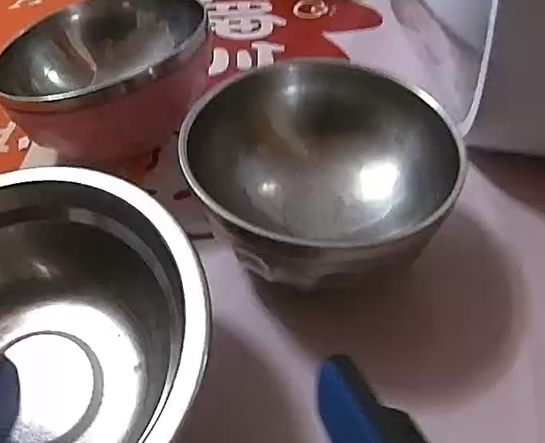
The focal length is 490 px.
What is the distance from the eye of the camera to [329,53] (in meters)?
0.332

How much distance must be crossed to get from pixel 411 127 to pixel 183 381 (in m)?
0.137

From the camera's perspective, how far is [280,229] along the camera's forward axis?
198mm

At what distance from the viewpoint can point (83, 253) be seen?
18.1cm

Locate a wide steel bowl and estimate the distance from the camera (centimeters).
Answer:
(41, 352), 17.7 centimeters

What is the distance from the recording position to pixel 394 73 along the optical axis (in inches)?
12.34

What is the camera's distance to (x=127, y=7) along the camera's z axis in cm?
25.7

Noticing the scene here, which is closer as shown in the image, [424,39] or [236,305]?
[236,305]

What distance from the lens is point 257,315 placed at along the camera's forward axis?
0.194m

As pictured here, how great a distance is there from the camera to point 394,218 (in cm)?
19.1

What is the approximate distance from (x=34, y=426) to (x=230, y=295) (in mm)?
96

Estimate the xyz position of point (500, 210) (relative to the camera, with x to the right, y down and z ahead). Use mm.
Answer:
(118, -6, 230)

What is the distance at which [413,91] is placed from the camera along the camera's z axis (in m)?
0.198

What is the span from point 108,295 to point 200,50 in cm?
12.1

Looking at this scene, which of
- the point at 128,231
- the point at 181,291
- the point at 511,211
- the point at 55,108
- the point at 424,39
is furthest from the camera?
the point at 424,39

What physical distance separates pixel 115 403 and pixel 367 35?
0.310 m

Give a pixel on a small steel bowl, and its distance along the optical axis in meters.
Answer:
[322, 162], 0.208 meters

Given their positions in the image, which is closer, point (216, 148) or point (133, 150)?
point (216, 148)

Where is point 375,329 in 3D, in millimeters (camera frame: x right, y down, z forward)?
(42, 42, 189)
